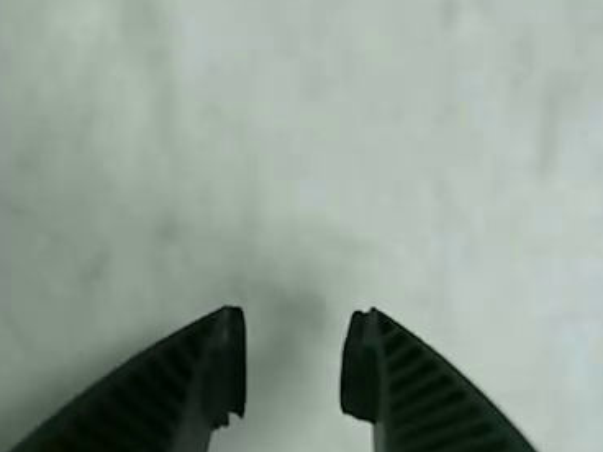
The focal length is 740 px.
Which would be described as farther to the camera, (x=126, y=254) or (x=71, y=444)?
(x=126, y=254)

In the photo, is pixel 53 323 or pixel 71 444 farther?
pixel 53 323

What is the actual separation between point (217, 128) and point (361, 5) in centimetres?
4.2

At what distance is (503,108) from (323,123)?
0.131 ft

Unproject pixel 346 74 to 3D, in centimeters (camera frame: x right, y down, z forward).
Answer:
(0.9, -3.2, 15.5)

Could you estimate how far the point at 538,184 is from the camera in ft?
0.526

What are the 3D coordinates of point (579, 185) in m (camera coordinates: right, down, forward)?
(0.060, -0.009, 0.162)

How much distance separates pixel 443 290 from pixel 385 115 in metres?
0.039

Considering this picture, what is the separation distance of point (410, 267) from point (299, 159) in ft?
0.106

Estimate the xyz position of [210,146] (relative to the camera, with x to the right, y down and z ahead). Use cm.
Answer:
(-1.8, -1.6, 14.5)

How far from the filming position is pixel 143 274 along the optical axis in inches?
5.54

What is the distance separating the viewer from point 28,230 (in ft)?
0.454

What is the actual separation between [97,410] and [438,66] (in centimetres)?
10.0

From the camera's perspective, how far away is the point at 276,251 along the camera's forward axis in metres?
0.149

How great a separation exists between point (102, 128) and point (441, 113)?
7.0 cm

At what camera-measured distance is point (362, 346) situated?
12.3 centimetres

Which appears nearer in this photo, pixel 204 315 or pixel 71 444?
pixel 71 444

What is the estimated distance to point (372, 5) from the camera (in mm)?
157

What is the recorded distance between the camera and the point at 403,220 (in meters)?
0.154

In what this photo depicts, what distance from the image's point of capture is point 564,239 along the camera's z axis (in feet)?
0.524

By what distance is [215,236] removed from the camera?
147 millimetres
